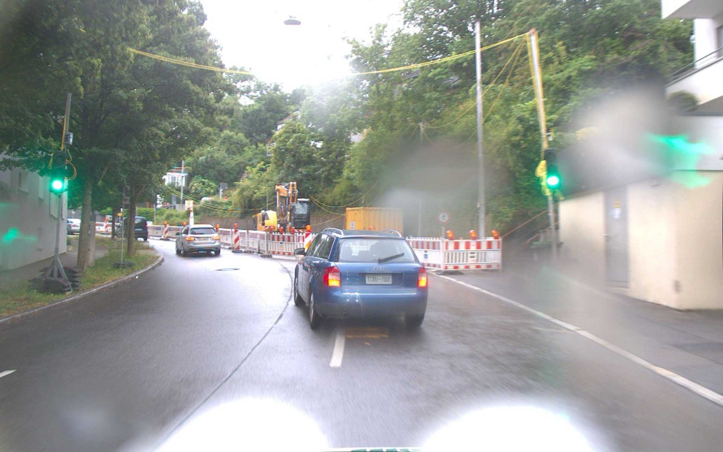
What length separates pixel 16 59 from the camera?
32.0 ft

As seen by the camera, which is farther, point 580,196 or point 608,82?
point 608,82

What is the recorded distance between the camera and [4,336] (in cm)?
923

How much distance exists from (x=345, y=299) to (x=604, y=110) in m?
18.3

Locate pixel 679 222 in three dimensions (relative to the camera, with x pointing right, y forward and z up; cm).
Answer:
(560, 1091, 0)

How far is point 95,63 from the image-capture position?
41.5ft

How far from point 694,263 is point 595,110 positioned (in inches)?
519

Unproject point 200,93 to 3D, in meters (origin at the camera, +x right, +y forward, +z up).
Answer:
(-4.39, 15.98, 3.23)

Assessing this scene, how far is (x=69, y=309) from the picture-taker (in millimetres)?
12157

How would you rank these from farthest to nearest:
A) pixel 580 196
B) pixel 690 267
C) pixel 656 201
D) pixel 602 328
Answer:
pixel 580 196 → pixel 656 201 → pixel 690 267 → pixel 602 328

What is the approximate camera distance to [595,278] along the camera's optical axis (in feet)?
46.2

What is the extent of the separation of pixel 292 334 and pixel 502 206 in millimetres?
14377

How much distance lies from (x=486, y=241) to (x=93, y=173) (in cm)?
1209

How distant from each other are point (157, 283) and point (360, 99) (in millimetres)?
26838

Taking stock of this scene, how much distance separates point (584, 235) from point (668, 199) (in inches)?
141

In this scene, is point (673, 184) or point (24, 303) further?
point (24, 303)

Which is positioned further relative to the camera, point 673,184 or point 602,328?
point 673,184

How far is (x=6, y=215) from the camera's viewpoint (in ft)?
63.6

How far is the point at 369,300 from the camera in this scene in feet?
26.1

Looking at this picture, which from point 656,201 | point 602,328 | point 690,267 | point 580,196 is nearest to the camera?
point 602,328

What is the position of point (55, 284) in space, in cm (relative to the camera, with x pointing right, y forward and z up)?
(-707, 1376, -134)

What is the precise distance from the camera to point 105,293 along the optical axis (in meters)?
14.6

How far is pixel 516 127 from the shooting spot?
70.9 ft
